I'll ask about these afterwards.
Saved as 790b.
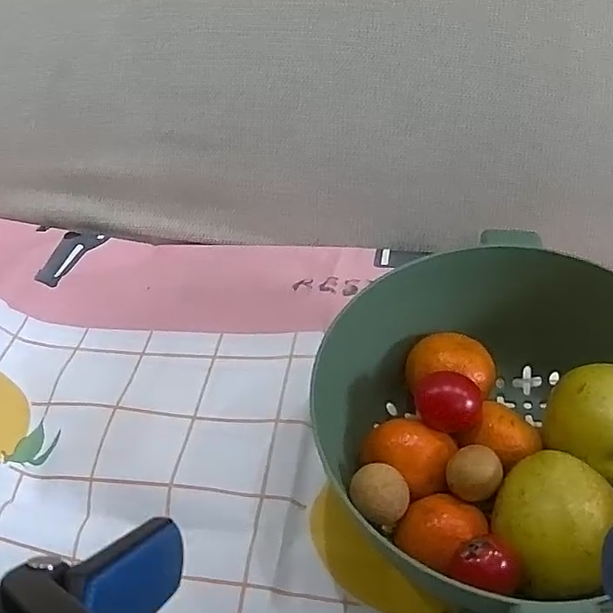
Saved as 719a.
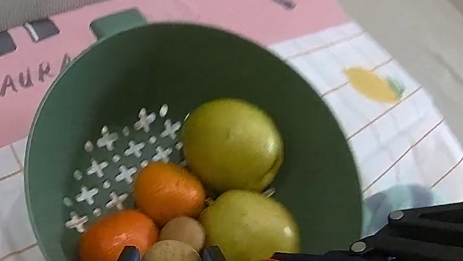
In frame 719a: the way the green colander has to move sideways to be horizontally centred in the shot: right.
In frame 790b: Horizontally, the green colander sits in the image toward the right.
